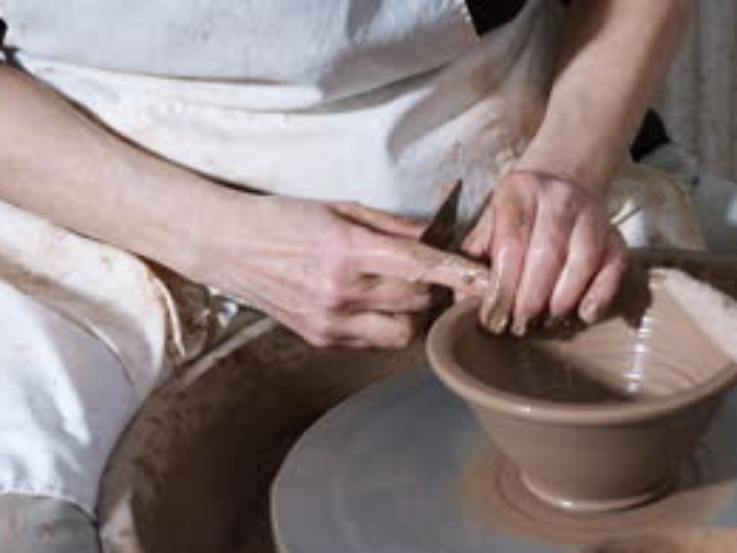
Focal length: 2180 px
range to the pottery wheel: 111.6 centimeters
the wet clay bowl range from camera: 118.7 centimeters
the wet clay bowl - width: 14.4 centimeters
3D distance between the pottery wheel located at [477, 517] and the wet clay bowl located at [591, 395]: 11.1 centimeters
